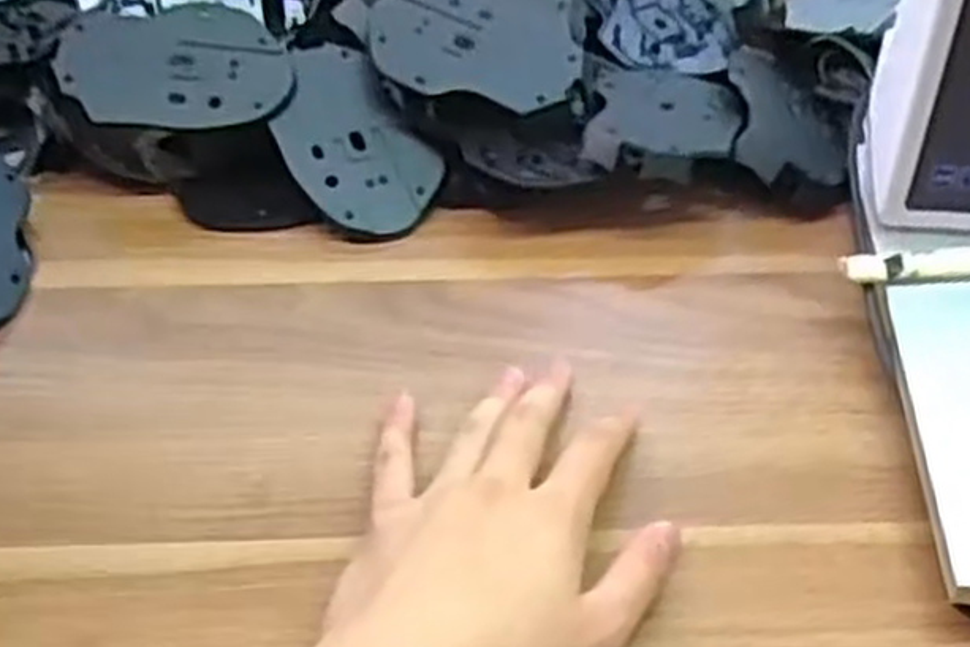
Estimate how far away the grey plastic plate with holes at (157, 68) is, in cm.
59.0
